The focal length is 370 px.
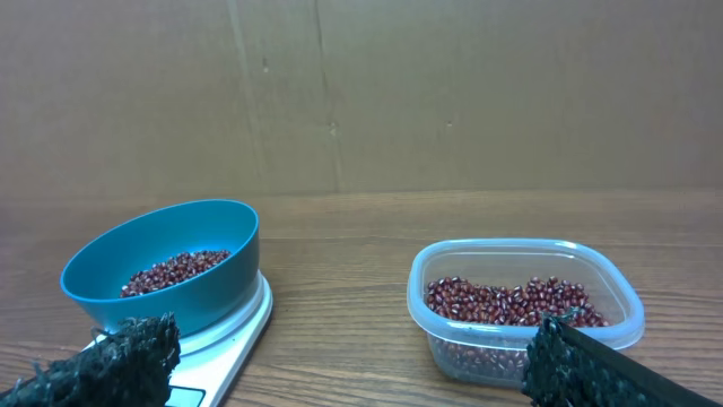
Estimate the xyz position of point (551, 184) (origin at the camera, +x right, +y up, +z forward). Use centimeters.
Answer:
(30.6, 2.7, 57.7)

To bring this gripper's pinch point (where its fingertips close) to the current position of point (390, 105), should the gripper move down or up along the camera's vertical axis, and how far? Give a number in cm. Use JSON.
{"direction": "up", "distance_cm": 18.6}

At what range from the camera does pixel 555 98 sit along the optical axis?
528mm

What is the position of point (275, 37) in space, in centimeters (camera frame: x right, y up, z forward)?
(-13.0, 25.5, 56.9)

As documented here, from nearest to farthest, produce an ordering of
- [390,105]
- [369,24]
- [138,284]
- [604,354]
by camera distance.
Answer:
[604,354], [138,284], [369,24], [390,105]

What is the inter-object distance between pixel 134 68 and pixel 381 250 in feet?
1.76

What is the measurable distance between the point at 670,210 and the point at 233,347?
558 mm

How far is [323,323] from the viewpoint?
361 millimetres

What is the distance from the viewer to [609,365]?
0.07 metres

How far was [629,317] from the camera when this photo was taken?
0.24 meters

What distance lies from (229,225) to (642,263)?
448 mm

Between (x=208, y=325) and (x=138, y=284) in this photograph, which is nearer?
(x=208, y=325)

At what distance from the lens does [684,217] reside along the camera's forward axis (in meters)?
0.46

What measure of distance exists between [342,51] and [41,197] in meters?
0.74

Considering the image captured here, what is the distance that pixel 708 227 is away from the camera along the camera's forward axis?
17.18 inches

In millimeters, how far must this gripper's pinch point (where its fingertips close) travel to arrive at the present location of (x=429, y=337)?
199

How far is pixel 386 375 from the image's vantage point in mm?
299

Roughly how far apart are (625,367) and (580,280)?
28.2 centimetres

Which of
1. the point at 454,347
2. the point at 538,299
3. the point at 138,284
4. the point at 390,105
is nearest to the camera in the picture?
the point at 454,347

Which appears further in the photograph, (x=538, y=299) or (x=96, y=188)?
(x=96, y=188)

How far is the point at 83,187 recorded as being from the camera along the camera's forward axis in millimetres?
759

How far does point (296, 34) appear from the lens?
0.56 meters

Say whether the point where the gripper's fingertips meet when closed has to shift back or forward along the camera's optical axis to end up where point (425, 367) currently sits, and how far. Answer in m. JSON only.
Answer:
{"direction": "forward", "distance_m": 0.207}

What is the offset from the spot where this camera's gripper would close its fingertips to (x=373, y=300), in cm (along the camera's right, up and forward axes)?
(1.6, -6.8, 29.0)

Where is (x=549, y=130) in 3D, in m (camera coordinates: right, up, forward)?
(0.286, 0.106, 0.546)

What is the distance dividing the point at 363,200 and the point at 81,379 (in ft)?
1.82

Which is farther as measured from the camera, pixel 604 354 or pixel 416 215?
pixel 416 215
